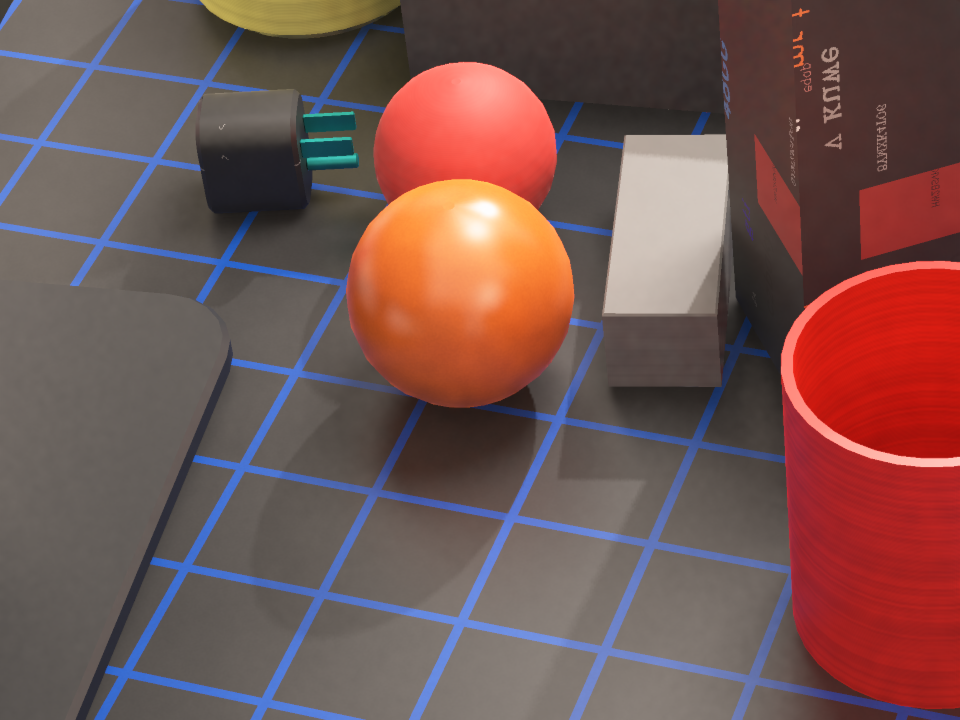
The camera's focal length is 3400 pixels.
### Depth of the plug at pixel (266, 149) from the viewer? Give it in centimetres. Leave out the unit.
106.1

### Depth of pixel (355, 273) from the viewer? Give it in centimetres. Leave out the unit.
98.3

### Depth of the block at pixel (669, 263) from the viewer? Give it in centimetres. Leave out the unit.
100.3

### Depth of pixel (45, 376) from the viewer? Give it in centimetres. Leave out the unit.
102.1

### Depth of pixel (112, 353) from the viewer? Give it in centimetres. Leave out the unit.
102.6

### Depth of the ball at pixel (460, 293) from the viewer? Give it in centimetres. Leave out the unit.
96.2

